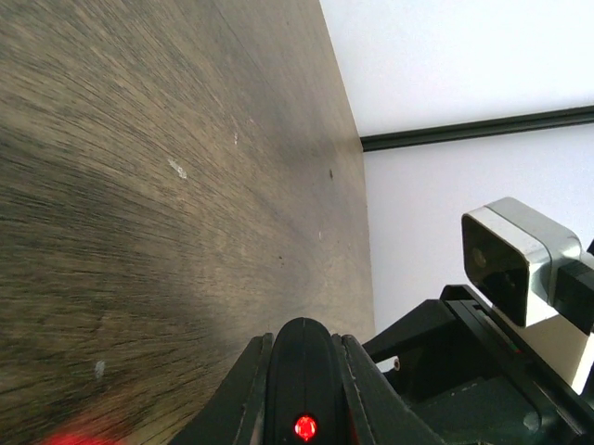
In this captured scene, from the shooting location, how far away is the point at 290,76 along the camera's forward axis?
25.8 cm

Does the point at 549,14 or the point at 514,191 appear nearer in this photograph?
the point at 549,14

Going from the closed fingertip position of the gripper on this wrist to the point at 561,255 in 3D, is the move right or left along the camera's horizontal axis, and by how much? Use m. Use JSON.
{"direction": "right", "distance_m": 0.092}

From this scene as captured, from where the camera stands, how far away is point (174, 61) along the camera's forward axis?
0.114 m

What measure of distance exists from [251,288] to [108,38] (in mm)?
105

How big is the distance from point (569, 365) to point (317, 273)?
0.171 meters

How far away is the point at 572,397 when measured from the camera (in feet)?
0.473

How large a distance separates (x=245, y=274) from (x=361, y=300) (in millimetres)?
430

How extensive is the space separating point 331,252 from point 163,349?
0.873 ft

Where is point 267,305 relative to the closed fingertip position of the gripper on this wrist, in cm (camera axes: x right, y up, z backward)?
(-1.7, -0.4, -8.1)

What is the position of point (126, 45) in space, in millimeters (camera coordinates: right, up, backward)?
(-45, 47, -93)

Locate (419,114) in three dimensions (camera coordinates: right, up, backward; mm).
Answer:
(255, 240, -782)

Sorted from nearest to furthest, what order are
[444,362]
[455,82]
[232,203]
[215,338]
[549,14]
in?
[215,338], [232,203], [444,362], [549,14], [455,82]

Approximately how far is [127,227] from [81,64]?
37mm

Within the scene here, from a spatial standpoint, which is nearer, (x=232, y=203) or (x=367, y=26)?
(x=232, y=203)

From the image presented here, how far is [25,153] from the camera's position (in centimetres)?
6.5

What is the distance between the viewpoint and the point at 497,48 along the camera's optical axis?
576mm

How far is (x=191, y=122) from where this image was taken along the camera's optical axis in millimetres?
122

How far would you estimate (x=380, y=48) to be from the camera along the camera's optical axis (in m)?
0.566

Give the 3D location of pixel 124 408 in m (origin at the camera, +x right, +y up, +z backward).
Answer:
(-0.040, -0.042, -0.082)

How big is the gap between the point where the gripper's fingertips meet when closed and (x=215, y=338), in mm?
43

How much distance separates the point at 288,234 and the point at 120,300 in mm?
141

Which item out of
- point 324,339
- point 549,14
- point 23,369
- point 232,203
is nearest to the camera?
point 23,369

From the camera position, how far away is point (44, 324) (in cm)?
6.5

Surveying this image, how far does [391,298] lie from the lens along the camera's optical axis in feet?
2.596

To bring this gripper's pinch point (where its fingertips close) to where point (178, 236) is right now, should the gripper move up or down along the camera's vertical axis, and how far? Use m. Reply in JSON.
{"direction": "up", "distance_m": 0.031}

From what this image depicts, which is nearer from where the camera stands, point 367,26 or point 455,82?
point 367,26
